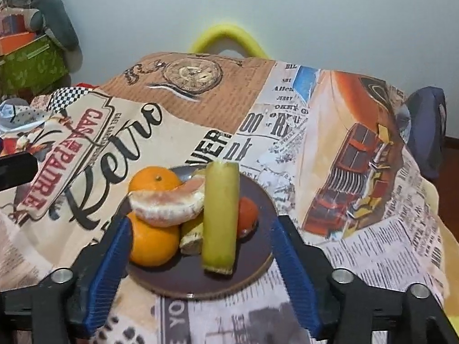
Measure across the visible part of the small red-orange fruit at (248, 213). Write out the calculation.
True size ≈ 4.0 cm
Opposite edges: (247, 235), (249, 199)
Apparent size = √((249 − 247)² + (235 − 199)²) = 36 px
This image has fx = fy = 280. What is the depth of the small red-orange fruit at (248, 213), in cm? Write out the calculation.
Depth = focal length × true size ÷ apparent size = 280 × 4.0 ÷ 36 = 31.1 cm
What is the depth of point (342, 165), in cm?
38.9
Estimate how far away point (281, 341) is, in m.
0.21
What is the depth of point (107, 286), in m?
0.07
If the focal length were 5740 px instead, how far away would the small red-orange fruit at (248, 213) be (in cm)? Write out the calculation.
Depth = focal length × true size ÷ apparent size = 5740 × 4.0 ÷ 36 = 637.8 cm
